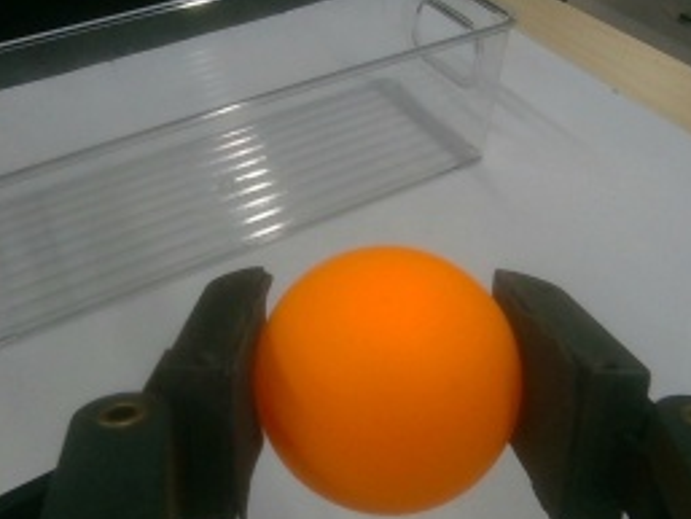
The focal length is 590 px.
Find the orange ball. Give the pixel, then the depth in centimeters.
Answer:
[388,377], 7.0 centimeters

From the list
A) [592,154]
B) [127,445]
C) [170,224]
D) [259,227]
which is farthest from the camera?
[592,154]

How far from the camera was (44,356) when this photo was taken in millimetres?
224

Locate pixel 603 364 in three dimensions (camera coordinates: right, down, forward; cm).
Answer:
(3.0, 1.2, 7.0)

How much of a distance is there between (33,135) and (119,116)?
0.04 meters

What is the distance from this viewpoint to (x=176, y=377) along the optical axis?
0.07m

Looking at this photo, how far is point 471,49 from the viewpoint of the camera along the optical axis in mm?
249

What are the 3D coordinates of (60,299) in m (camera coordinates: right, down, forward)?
(-0.117, 0.017, 0.234)

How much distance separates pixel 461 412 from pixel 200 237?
0.20 meters

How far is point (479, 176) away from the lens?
29.7 centimetres

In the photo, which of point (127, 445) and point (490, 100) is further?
point (490, 100)

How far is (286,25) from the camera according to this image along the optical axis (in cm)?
30.3

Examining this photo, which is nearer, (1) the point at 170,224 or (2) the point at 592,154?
(1) the point at 170,224

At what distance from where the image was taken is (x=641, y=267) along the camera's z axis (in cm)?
25.6

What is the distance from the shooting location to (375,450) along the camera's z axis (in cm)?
7.3

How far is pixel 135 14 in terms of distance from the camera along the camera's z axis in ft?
0.87

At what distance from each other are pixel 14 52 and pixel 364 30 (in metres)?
0.18

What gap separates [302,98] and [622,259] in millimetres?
154
